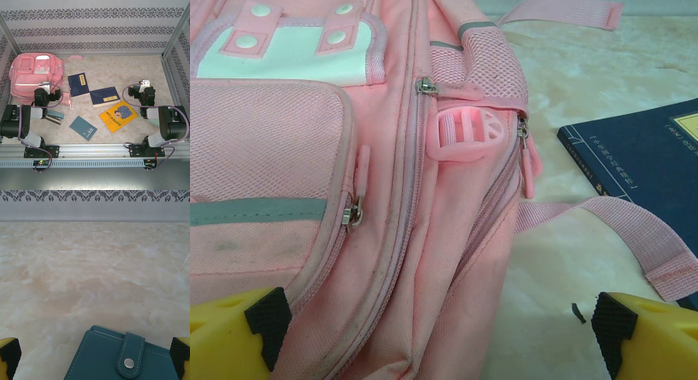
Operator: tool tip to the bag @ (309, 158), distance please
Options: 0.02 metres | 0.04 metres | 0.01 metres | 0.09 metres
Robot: 0.09 metres
